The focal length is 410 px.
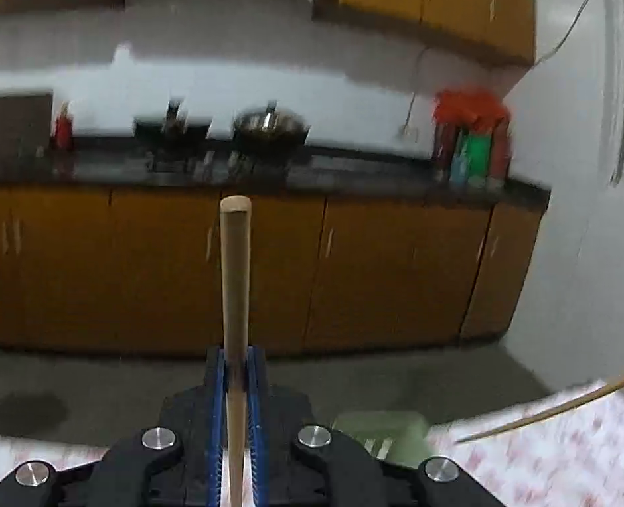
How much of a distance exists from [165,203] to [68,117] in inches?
29.83

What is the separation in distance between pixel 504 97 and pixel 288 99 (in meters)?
1.257

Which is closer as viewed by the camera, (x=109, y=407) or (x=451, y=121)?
(x=109, y=407)

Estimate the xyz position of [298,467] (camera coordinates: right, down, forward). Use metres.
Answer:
(-0.001, 0.042, 0.074)

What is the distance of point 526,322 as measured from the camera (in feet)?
6.311

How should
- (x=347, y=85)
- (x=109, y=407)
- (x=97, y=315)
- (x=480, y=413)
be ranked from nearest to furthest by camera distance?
1. (x=109, y=407)
2. (x=97, y=315)
3. (x=480, y=413)
4. (x=347, y=85)

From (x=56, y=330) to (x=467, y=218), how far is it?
1761 mm

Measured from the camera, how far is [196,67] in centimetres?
168.3

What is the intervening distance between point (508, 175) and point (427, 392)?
49.27 inches

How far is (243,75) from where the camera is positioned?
1759mm

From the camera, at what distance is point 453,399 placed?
158.9 cm

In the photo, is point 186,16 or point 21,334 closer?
point 21,334

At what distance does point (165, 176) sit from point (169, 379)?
0.772 metres

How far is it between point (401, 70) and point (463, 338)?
4.563 feet

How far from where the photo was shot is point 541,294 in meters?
1.837

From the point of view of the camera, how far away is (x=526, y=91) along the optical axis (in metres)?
1.878

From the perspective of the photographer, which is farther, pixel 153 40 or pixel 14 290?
pixel 153 40

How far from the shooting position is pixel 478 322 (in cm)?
194.3

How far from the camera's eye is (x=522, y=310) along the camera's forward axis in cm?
195.9

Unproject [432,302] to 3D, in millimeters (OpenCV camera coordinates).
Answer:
(553, 220, 1802)

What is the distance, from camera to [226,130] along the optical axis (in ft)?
5.975

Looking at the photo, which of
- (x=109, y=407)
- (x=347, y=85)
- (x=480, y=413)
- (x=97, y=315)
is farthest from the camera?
(x=347, y=85)

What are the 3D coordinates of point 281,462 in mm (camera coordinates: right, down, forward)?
(-5, 42, 74)
